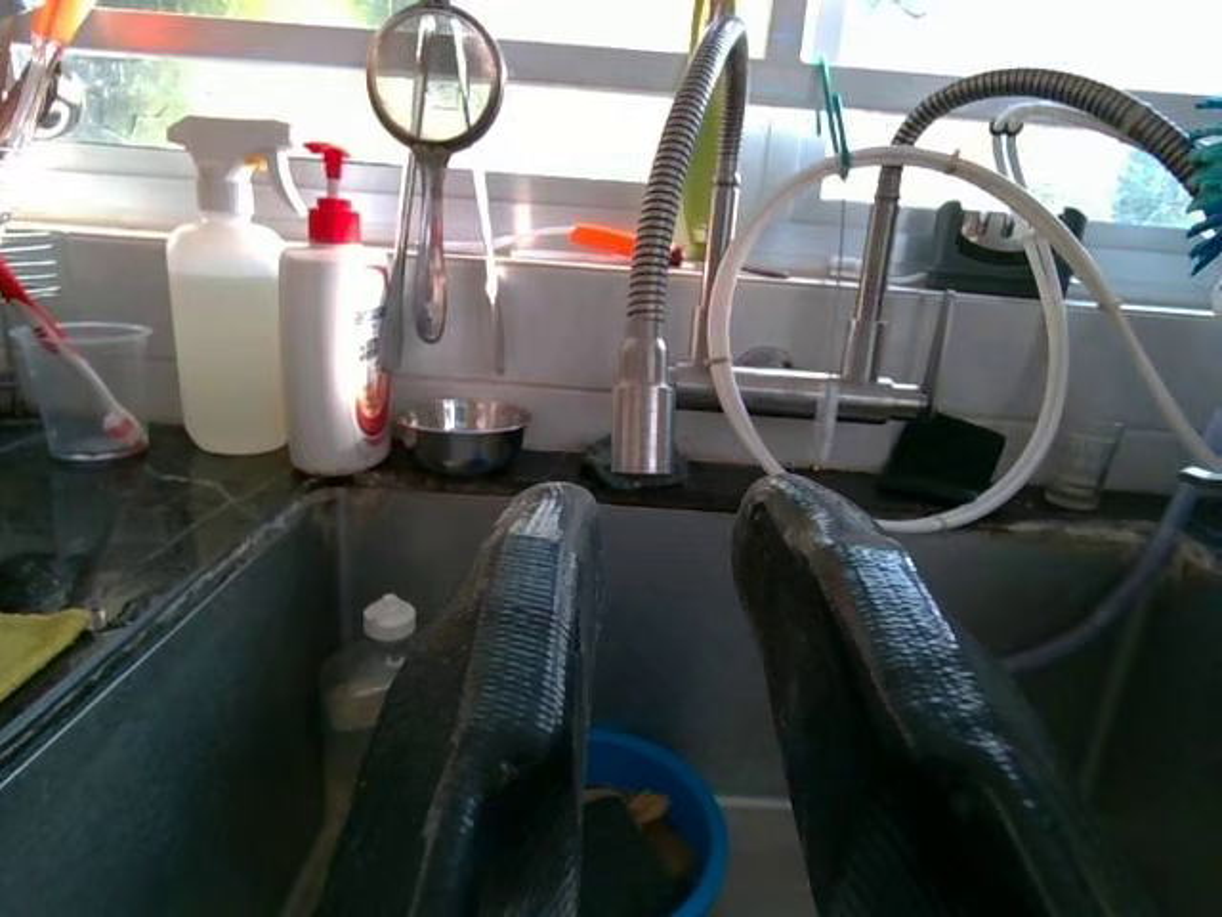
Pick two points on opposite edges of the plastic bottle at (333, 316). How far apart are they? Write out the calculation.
Actual size ≈ 18.8 cm
Edges: (330, 145), (336, 474)
Size in pixels = √((336 - 330)² + (474 - 145)²) = 329 px
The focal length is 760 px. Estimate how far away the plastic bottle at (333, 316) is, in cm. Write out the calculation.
Depth = focal length × actual size / size in pixels = 760 × 18.8 / 329 = 43.4 cm
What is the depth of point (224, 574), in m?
0.344
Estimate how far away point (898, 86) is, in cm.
45.9
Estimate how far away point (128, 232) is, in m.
0.471
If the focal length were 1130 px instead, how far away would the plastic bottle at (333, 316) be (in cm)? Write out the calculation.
Depth = focal length × actual size / size in pixels = 1130 × 18.8 / 329 = 64.6 cm
